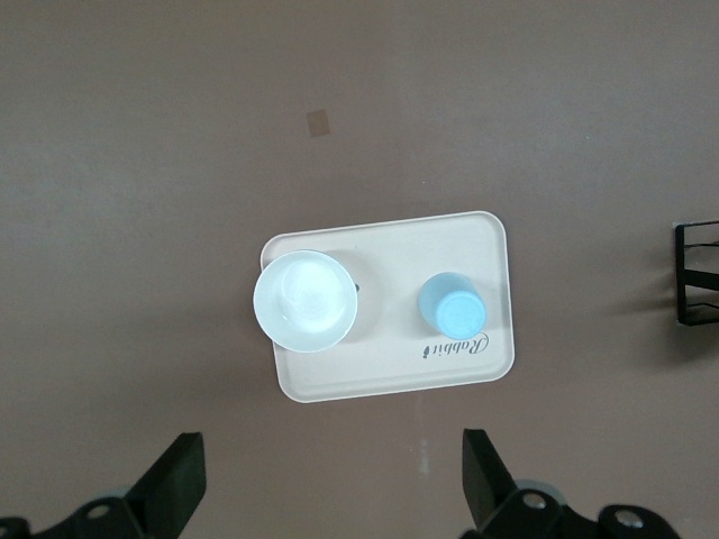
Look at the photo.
What horizontal direction, left or right, takes the white bowl @ (306,291) to the light blue cup in this picture?
a) right b) left
Answer: a) right
What camera-frame translation would place the tray @ (390,353) exactly where the white bowl @ (306,291) is (left/right, up/down, forward/back)?
a) right: 105 mm / up: 81 mm / back: 29 mm b) left: 105 mm / up: 81 mm / back: 29 mm c) left: 105 mm / down: 81 mm / back: 29 mm d) right: 105 mm / down: 81 mm / back: 29 mm
Answer: b) left: 105 mm / up: 81 mm / back: 29 mm
Is the white bowl @ (306,291) too big across to fit between gripper fingers set to 200 mm?
a) Yes b) No
Answer: b) No
